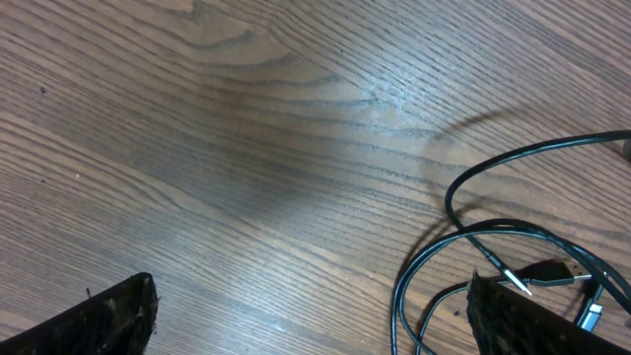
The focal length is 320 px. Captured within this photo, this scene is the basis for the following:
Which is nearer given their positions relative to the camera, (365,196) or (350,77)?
(350,77)

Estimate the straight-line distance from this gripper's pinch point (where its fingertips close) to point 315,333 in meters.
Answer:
0.204

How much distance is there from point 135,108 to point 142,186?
0.056 m

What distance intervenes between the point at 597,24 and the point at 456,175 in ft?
0.430

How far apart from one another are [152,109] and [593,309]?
379 millimetres

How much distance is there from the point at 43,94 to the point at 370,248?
0.254 meters

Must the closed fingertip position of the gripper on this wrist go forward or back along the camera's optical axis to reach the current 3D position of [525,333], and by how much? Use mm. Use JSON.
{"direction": "back", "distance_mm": 24}

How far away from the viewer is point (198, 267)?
9.95 inches

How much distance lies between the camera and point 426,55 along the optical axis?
0.212 metres

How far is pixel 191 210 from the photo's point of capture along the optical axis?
239 mm

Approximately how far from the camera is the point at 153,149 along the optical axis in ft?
0.739

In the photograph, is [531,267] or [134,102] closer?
[134,102]

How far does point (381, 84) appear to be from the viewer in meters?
0.217

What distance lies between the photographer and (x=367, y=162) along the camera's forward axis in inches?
9.13

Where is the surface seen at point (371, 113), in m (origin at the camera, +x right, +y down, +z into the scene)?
(0.038, -0.044, 0.222)

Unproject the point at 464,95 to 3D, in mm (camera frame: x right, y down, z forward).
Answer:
(102, -57, 220)

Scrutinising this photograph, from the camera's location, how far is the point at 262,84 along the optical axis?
8.47 inches

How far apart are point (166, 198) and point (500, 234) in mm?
258

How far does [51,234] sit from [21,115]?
0.089 meters

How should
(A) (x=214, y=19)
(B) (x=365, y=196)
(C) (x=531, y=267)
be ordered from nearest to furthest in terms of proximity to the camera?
(A) (x=214, y=19) < (B) (x=365, y=196) < (C) (x=531, y=267)

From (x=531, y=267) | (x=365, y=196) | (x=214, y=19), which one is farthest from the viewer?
(x=531, y=267)

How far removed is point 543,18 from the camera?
20.8cm

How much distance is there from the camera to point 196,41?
20.7 centimetres

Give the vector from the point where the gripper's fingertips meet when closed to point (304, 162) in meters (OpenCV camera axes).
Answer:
(-0.008, -0.045, 0.136)

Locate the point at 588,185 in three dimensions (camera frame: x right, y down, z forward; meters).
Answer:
(0.206, 0.006, 0.241)

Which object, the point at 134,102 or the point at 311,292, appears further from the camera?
the point at 311,292

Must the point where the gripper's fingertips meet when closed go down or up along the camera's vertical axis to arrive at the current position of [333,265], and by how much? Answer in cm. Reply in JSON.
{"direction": "down", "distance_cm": 3.6}
